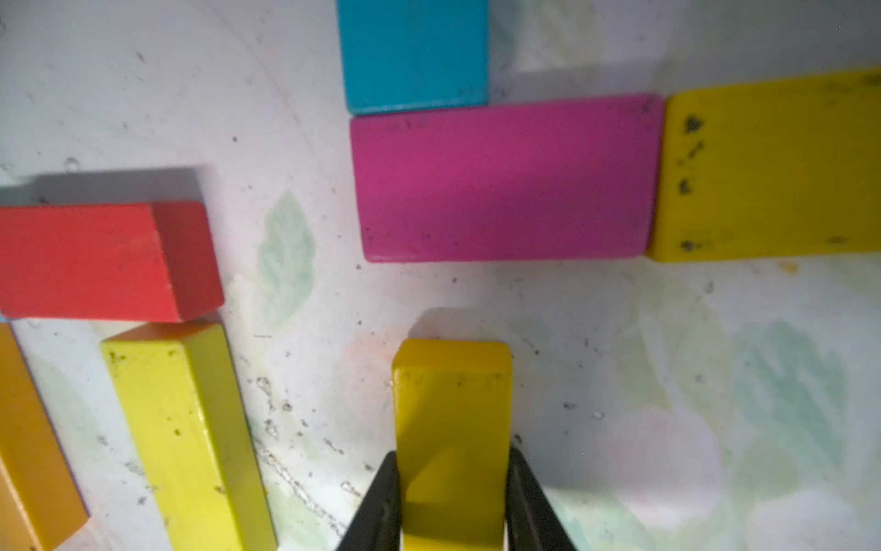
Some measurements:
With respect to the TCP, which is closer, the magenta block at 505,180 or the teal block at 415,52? The magenta block.
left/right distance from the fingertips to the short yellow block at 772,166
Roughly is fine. Right: 6 cm.
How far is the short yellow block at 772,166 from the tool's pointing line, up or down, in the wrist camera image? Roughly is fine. Up: 8 cm.
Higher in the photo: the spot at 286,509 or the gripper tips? The gripper tips.
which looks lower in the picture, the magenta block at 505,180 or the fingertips The fingertips.
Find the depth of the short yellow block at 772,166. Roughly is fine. Approx. 5 cm.
